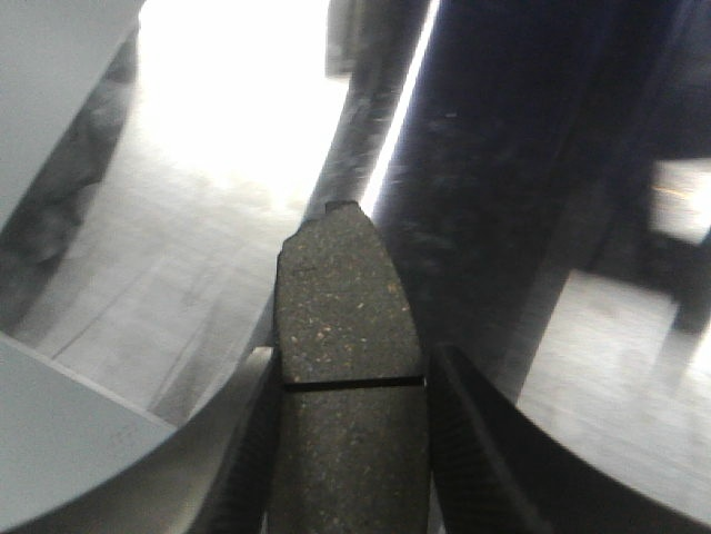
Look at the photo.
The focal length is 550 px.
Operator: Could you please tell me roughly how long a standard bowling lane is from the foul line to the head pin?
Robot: About 18.3 metres (60 feet)
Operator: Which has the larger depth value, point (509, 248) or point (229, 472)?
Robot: My answer is point (509, 248).
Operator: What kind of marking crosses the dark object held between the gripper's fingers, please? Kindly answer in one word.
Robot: Line
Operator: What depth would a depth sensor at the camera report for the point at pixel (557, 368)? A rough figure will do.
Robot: I'd estimate 261mm.
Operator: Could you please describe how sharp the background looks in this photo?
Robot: Blurry and out of focus
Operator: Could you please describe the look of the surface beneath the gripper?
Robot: Shiny, with bright reflections
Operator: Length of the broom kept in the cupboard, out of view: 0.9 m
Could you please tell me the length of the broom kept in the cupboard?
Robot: The broom is 0.9 m long.
